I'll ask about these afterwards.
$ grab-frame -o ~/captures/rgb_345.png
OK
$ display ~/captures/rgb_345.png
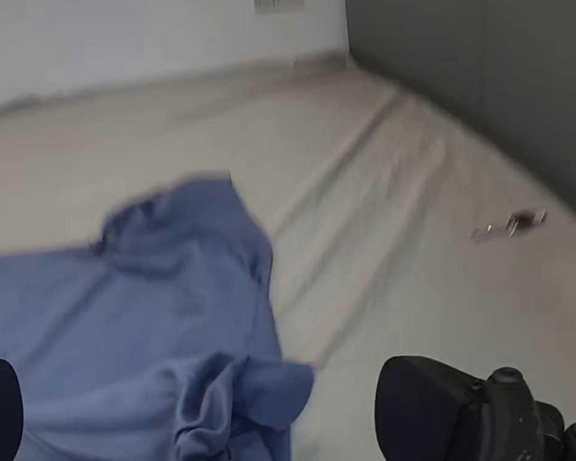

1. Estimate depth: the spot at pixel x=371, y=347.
Approximately 11.7 inches.
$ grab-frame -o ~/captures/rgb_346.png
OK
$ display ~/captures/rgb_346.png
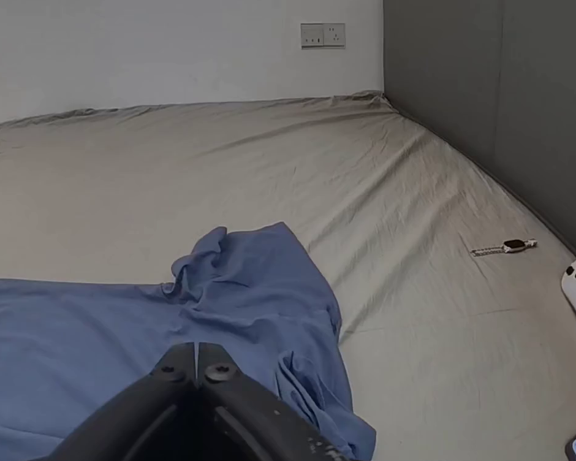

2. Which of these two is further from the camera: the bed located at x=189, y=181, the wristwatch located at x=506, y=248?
My answer is the bed.
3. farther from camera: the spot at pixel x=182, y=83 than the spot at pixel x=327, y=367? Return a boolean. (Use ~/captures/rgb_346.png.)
true
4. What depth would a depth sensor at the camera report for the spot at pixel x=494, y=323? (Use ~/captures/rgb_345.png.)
12.1 inches from the camera.
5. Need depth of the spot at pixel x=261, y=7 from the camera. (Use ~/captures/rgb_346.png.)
Close to 44.5 inches.
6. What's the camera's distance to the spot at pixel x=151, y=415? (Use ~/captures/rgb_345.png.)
Estimated at 8.5 inches.
